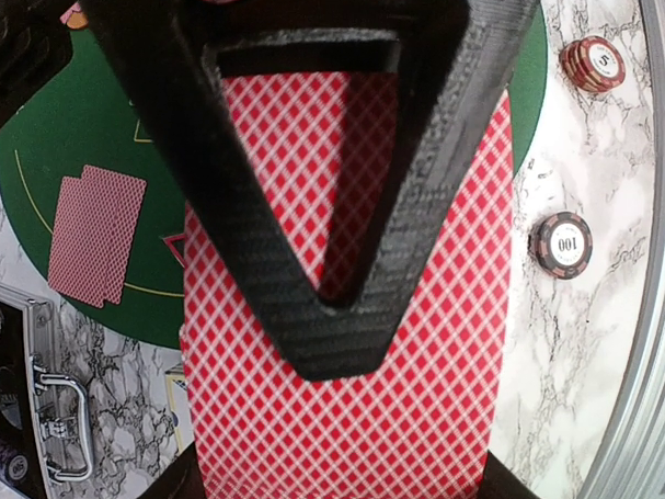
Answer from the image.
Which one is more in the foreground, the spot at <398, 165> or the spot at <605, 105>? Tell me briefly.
I'd say the spot at <398, 165>.
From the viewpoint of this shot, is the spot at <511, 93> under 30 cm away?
yes
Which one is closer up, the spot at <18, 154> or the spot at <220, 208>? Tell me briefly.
Going with the spot at <220, 208>.
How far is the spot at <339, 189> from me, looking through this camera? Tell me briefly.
Around 6.4 cm.
